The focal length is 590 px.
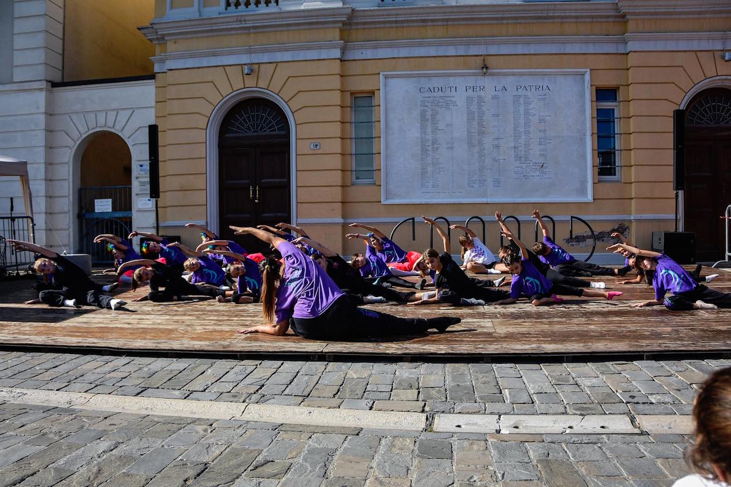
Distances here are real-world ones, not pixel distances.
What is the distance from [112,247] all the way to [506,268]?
25.9ft

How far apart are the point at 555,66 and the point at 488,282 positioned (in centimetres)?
764

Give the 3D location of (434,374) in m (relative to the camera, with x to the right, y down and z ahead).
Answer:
(0.61, 1.15, 5.19)

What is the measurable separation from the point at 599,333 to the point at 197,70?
1268 centimetres

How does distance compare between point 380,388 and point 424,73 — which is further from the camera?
point 424,73

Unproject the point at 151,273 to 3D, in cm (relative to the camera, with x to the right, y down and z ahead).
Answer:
(-342, 49, 944)

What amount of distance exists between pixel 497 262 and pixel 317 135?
18.5 feet

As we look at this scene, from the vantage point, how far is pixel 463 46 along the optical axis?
14641 mm

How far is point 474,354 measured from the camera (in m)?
5.51

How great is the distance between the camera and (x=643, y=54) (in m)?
14.4

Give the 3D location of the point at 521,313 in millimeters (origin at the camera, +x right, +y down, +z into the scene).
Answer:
(2035, 918, 7715)

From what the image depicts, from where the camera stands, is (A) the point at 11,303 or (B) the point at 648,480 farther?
(A) the point at 11,303

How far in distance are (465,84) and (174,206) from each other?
8152 millimetres

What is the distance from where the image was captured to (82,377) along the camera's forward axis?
17.5 feet

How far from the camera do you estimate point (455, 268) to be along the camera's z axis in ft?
28.6

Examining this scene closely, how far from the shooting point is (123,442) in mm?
3770

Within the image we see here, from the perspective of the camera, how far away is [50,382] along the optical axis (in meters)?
5.19

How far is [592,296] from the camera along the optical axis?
8.95 metres

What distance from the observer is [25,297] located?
33.8 ft

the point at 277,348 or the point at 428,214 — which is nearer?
the point at 277,348

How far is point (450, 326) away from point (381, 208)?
8272 millimetres

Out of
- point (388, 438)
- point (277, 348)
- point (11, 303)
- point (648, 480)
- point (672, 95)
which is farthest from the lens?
point (672, 95)

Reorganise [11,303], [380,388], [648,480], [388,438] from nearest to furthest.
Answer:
[648,480]
[388,438]
[380,388]
[11,303]
